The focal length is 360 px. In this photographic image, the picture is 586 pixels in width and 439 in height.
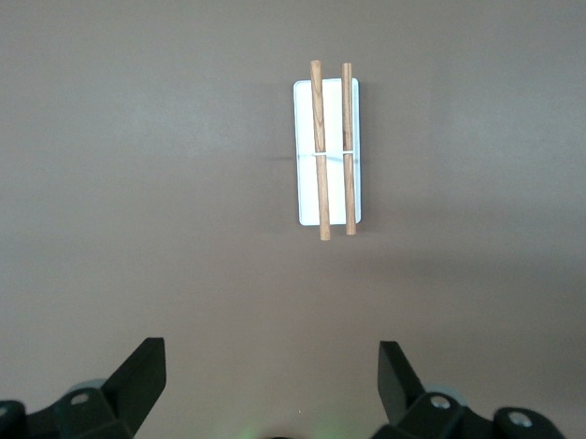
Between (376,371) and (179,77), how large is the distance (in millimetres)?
636

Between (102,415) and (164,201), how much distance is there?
1.913ft

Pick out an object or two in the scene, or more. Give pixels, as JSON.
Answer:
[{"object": "rack", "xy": [330, 151]}]

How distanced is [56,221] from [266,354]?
0.462 meters

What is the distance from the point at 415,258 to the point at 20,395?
2.717 feet

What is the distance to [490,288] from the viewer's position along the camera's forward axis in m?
0.642

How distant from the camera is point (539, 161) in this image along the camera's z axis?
0.603 m

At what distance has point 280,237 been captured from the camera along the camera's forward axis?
2.128 ft

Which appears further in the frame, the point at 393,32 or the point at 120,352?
the point at 120,352

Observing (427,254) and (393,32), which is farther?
(427,254)

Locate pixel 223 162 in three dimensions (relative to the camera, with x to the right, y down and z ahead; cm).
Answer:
(-12.0, -10.0, 63.2)

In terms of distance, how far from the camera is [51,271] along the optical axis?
68.2cm

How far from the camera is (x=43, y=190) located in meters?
0.657

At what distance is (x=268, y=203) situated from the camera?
0.640 metres

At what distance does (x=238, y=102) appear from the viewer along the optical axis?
614 mm

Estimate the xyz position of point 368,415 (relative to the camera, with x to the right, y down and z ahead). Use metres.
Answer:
(0.148, 0.382, 0.696)

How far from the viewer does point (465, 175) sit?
613 mm

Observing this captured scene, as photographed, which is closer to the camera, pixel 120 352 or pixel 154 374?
pixel 154 374
